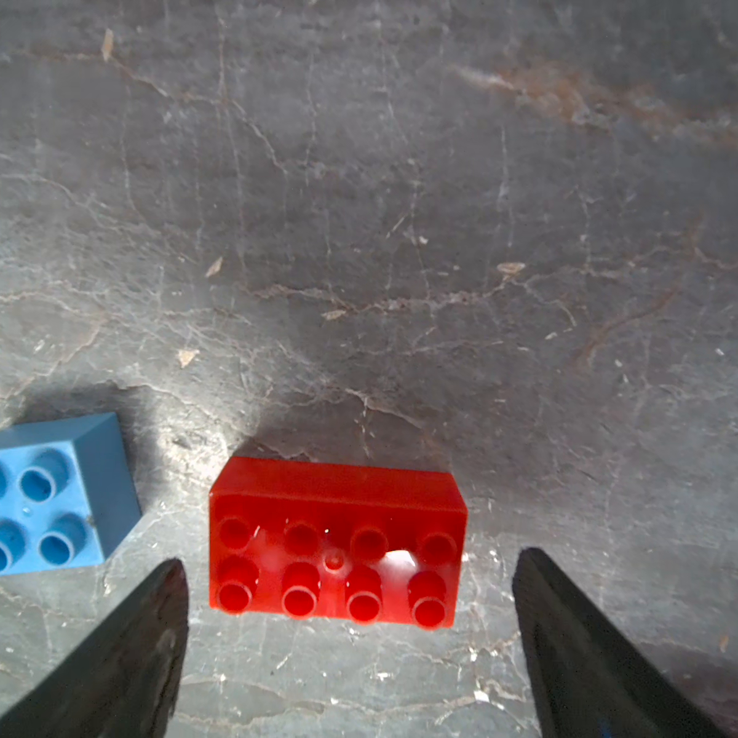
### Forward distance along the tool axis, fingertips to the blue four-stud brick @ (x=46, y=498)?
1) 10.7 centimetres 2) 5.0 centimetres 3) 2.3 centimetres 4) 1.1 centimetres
4) 1.1 centimetres

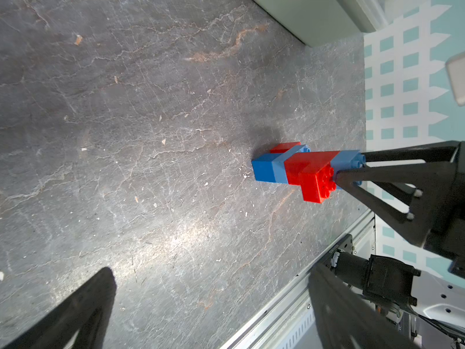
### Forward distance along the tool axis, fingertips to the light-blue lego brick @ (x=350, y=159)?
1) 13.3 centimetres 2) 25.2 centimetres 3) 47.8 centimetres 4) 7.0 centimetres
1) 13.3 centimetres

